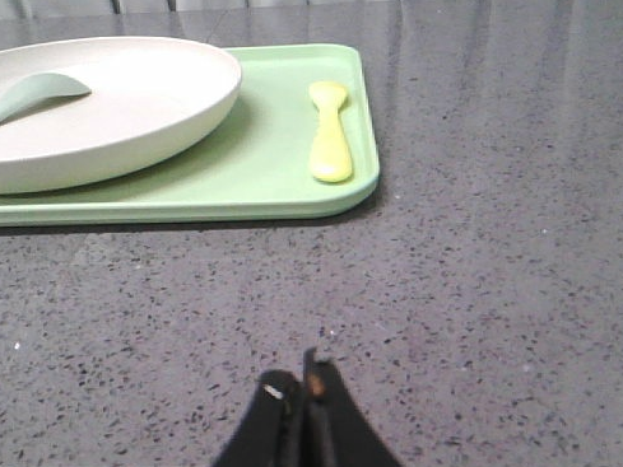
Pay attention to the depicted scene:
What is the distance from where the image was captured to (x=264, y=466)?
0.080m

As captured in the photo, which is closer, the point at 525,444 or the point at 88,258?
the point at 525,444

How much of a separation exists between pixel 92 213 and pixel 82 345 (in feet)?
0.277

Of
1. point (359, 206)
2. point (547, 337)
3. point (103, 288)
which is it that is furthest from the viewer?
point (359, 206)

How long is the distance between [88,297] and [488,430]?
15.9 cm

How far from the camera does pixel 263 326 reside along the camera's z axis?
0.230 m

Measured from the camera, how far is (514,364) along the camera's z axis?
0.686 ft

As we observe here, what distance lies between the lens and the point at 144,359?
218mm

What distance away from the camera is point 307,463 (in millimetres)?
93

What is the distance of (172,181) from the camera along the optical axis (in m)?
0.334

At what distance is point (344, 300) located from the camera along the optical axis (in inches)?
9.52

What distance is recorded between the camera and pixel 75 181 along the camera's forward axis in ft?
1.010

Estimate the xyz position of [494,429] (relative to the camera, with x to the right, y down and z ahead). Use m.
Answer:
(0.054, 0.058, 0.186)

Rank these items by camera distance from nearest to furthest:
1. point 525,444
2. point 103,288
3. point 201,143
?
point 525,444 < point 103,288 < point 201,143

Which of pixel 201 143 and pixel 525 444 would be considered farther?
pixel 201 143

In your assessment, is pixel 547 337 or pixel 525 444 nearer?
pixel 525 444

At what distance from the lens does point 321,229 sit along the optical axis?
0.289 metres

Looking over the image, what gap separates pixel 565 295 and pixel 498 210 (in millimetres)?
67

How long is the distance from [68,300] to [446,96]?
0.292 meters

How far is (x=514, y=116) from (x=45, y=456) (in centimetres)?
32.4

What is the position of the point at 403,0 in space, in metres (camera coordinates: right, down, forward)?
(0.101, -0.256, 0.704)

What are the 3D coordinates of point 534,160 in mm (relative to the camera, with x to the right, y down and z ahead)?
(118, -38, 340)

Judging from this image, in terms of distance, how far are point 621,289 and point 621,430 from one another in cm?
7.2
